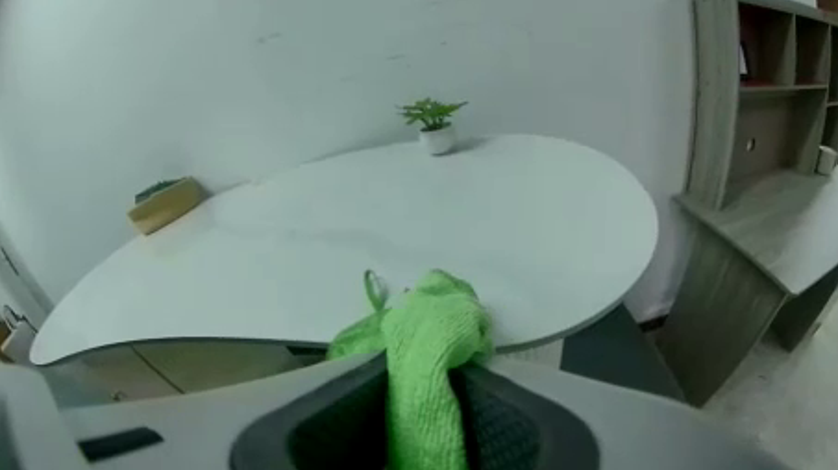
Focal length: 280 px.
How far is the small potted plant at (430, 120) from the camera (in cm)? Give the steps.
Physical size ≈ 8.1 cm
Edge pixels: (427, 150), (433, 100)
Apparent size = √((433 − 427)² + (150 − 100)²) = 50 px
Distance from the camera = focal length × physical size / apparent size = 280 × 8.1 / 50 = 45.4 cm
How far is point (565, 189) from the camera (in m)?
0.264
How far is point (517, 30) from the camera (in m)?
0.519
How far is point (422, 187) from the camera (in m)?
0.356
